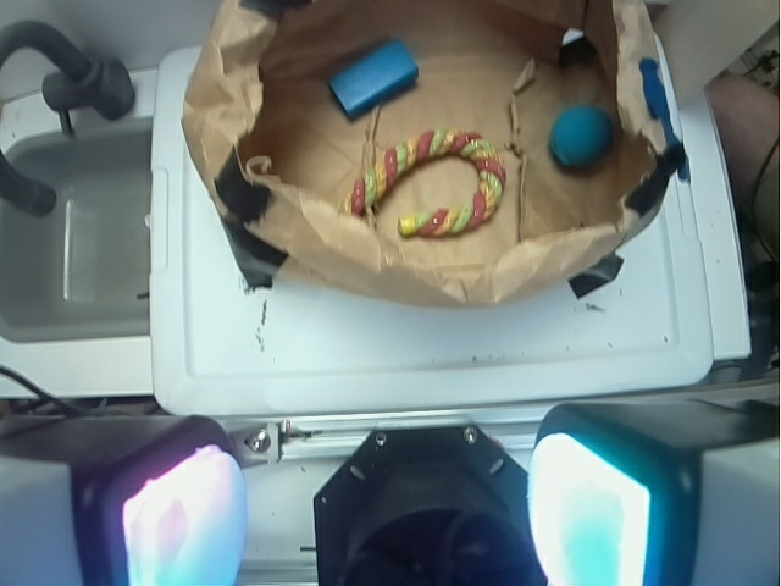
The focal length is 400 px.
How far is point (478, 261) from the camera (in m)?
0.278
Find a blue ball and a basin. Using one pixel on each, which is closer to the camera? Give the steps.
Blue ball: at (582, 136), depth ≈ 25.9 cm
Basin: at (79, 232), depth ≈ 36.2 cm
Comparison: 25.9 < 36.2
Closer: blue ball
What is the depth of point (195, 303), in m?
0.289
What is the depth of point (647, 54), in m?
0.179
